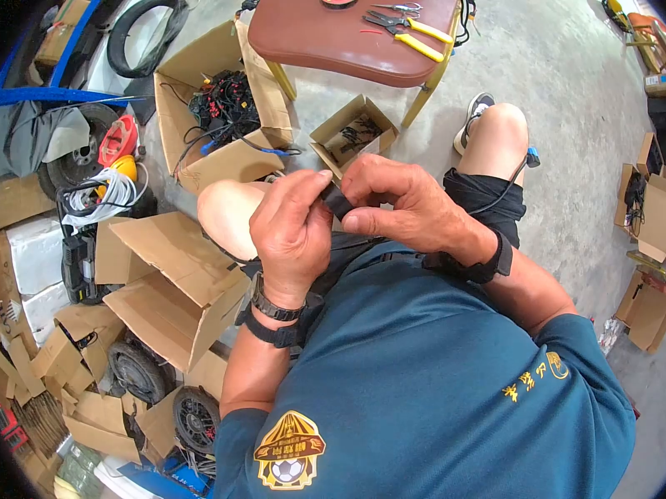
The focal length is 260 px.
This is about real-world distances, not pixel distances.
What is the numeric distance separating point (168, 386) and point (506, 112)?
1.650 m

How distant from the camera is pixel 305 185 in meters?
0.211

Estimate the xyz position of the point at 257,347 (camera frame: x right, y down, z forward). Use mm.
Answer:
(-93, 118, 286)

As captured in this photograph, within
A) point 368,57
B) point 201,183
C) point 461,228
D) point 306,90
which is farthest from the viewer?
point 306,90

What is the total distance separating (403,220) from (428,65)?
1.082 feet

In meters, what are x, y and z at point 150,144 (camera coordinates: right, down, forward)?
(-0.860, -0.490, 0.894)

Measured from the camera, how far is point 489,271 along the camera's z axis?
24.2cm

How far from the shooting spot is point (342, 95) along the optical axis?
0.757 m

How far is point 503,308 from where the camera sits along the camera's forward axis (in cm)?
25.3

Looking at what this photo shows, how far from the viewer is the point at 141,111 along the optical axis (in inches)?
31.81

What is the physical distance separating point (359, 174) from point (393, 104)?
68.3 cm

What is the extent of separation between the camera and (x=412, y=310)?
0.250m

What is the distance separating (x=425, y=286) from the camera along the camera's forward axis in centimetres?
26.9

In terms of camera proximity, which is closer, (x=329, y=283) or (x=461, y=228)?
(x=461, y=228)

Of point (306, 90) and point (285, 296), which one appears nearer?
point (285, 296)

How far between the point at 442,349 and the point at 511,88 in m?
1.037

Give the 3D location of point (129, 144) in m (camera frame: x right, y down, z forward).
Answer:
(-0.893, -0.457, 0.778)

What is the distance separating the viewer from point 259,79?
532mm

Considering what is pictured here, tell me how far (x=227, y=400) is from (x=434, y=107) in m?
0.966

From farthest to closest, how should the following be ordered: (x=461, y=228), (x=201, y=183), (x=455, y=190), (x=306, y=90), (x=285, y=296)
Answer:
(x=306, y=90), (x=201, y=183), (x=455, y=190), (x=285, y=296), (x=461, y=228)

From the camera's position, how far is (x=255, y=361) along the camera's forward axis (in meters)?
0.286

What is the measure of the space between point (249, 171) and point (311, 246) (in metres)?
0.511

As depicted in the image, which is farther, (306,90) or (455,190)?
(306,90)
